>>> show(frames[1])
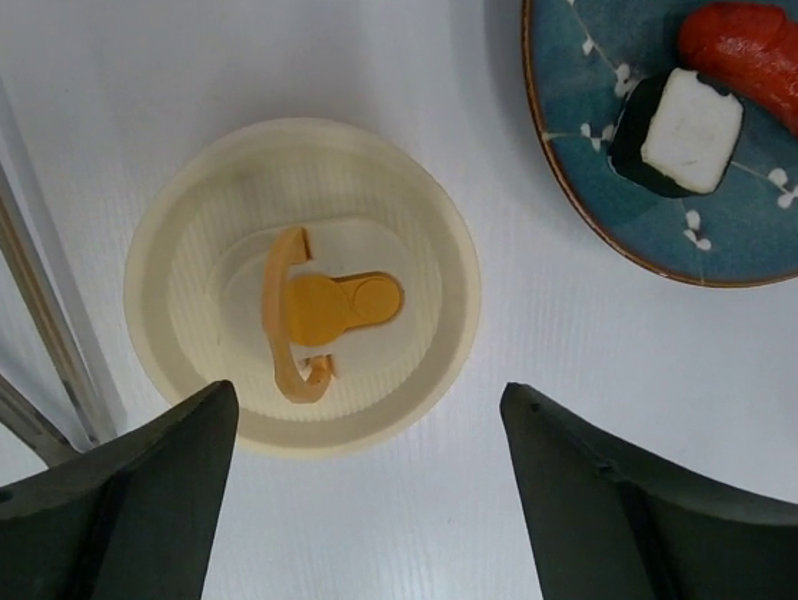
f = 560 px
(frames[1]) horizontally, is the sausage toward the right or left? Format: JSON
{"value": "right"}
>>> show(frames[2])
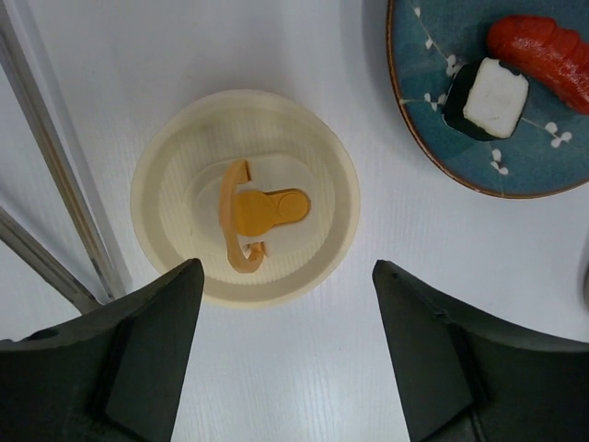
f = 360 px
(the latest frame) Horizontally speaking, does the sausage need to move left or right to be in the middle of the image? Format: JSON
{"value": "left"}
